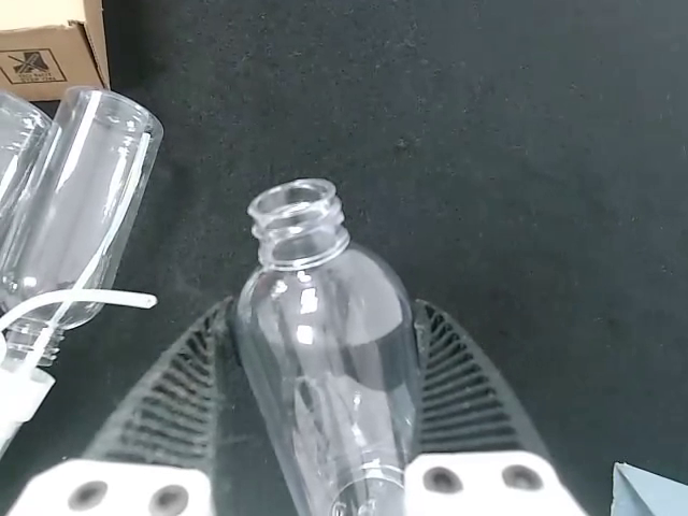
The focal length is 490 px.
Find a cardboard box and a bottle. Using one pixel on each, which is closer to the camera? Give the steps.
Cardboard box: pixel (54, 51), depth: about 19.1 cm
Bottle: pixel (326, 335), depth: about 11.8 cm
Comparison: 11.8 < 19.1
Closer: bottle
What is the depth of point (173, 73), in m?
0.25
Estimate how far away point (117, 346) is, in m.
0.21
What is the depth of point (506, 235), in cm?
26.2
